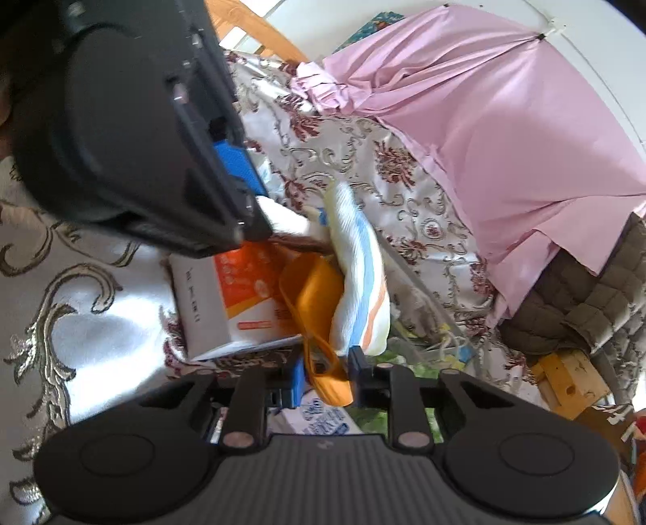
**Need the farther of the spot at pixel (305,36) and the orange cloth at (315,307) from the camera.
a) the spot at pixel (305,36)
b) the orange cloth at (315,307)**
a

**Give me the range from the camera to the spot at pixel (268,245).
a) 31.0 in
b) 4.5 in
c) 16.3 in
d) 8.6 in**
d

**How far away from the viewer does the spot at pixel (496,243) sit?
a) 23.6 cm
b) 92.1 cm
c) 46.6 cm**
b

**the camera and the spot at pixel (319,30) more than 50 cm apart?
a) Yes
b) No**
a

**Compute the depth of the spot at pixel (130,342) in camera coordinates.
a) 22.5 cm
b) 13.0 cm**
b

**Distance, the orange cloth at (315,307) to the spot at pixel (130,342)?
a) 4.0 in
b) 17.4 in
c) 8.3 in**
a

